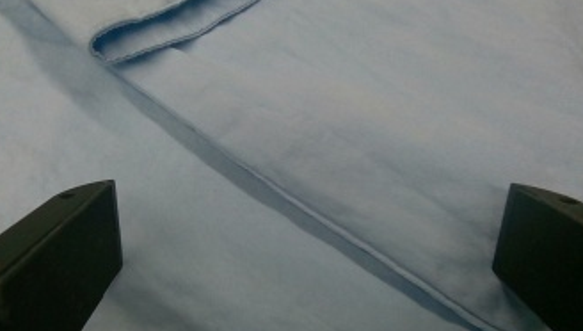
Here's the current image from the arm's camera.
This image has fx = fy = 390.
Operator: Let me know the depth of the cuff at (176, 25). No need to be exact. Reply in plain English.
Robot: Its depth is about 0.13 m.
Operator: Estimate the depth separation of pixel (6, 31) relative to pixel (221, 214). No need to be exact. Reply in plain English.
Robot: That's about 0.02 m.
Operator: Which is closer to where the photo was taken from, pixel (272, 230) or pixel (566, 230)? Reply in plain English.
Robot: That would be pixel (566, 230).
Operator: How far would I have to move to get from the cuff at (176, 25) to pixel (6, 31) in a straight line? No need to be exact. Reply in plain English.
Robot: It's about 0.06 m.
